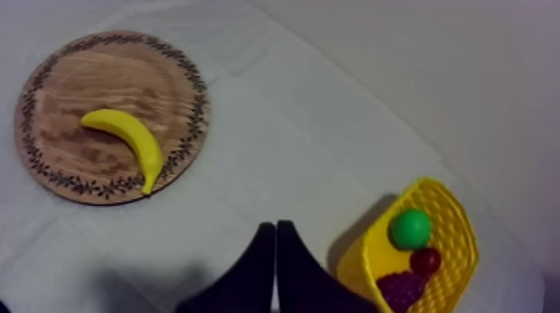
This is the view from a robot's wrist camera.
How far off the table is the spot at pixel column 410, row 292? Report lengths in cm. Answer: 4.9 cm
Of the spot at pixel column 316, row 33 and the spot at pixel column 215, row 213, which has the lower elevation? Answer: the spot at pixel column 215, row 213
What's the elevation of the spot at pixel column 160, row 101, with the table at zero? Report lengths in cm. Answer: 0.0 cm
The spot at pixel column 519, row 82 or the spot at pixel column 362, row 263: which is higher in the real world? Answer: the spot at pixel column 519, row 82
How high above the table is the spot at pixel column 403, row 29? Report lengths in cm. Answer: 14.2 cm
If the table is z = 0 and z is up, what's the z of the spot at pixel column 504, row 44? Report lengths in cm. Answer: 25.6 cm
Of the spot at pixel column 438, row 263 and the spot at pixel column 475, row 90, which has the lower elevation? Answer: the spot at pixel column 438, row 263
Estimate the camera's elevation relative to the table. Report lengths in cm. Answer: 40.4 cm
